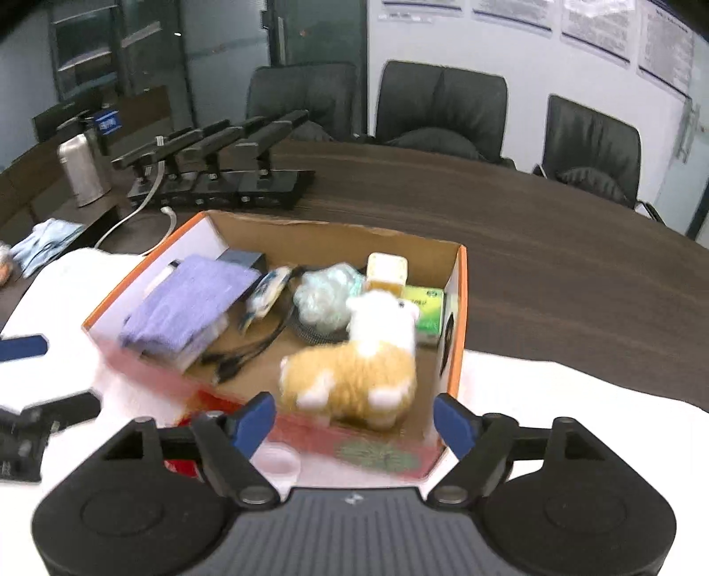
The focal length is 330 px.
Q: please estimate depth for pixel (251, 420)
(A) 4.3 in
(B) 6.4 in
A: A
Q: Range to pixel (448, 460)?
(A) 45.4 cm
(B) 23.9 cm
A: B
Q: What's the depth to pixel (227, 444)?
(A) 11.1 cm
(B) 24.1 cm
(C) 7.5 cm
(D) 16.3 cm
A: C
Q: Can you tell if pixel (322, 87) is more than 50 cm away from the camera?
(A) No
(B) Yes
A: B
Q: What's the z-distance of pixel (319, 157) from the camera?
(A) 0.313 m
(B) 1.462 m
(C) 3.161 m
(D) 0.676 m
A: D
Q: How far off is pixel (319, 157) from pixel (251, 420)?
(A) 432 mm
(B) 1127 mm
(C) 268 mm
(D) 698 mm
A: D
